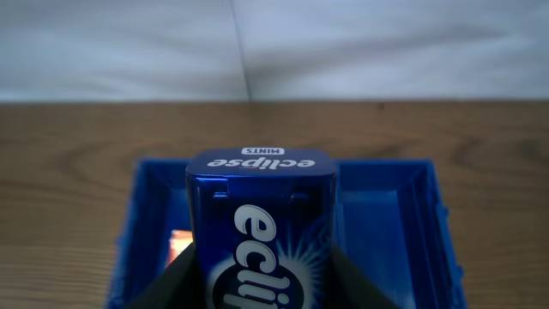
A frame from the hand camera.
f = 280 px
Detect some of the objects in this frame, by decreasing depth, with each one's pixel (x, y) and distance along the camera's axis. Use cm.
- blue plastic bin: [390, 217]; 33.5 cm
- orange and white package: [179, 239]; 28.9 cm

